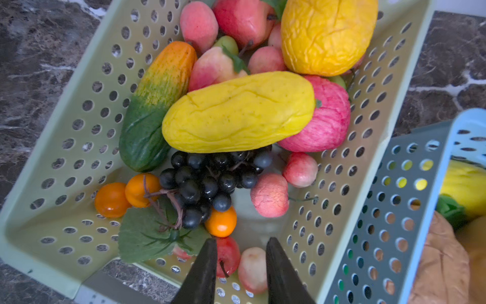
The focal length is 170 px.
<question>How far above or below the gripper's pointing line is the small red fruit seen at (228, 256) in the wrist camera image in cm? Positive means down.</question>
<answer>6.5</answer>
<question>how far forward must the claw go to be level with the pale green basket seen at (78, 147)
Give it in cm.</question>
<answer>6.2</answer>
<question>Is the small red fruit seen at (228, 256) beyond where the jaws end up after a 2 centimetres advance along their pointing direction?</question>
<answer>Yes</answer>
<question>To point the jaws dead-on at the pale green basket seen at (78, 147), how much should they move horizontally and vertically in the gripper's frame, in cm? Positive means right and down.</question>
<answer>[-12.7, -3.1]</answer>
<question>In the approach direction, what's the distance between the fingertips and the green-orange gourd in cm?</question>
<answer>9.0</answer>
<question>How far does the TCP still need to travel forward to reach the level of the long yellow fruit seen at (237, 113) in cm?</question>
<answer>4.5</answer>
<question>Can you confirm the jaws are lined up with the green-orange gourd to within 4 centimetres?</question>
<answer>No</answer>
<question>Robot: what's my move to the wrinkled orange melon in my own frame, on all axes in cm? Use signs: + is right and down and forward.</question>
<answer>[6.3, -10.3, 7.8]</answer>
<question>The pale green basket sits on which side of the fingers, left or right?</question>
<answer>left</answer>
